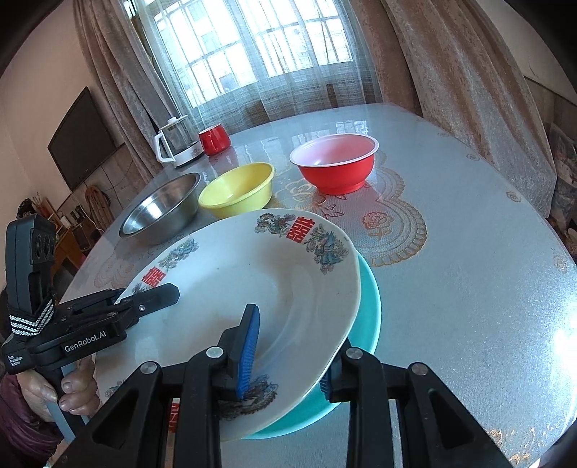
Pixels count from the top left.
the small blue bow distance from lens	Not in this picture.
pixel of the teal plate	(368,316)
